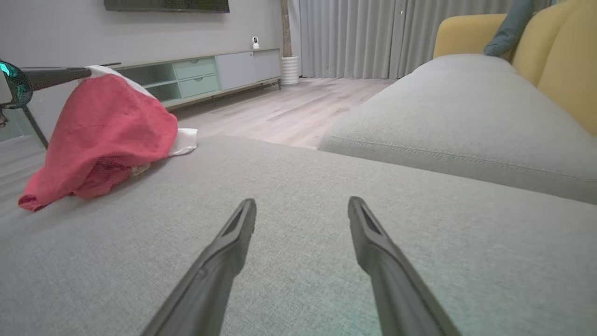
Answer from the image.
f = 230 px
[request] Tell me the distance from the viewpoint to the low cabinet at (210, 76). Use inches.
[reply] 86.6 in.
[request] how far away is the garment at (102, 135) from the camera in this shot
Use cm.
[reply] Looks like 28.4 cm.
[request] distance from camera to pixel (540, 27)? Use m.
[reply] 1.117 m, roughly.
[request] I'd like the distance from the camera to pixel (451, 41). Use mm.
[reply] 2047 mm from the camera.
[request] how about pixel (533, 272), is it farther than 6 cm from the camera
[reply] Yep
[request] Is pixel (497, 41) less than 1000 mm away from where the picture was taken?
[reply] Nope
